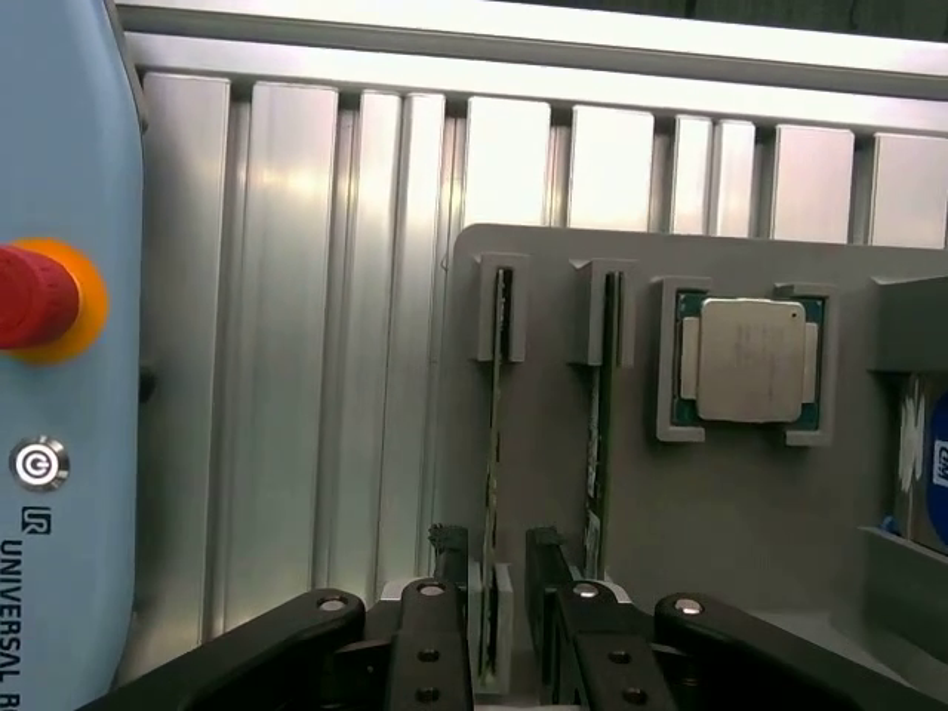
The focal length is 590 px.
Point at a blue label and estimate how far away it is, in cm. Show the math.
Pixel: (935, 476)
Edges: (936, 400), (936, 536)
Size in pixels = 536 - 400 = 136 px
True size ~ 4.7 cm
Depth = focal length * true size / size in pixels = 590 * 4.7 / 136 = 20.4 cm
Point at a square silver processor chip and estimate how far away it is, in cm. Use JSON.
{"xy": [750, 360], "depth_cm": 20.3}
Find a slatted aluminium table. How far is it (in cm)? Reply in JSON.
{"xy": [369, 295], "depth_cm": 21.9}
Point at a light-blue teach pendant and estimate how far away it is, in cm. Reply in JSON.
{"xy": [65, 446], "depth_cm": 17.7}
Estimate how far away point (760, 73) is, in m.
0.226
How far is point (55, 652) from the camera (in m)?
0.181
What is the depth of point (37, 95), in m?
0.172
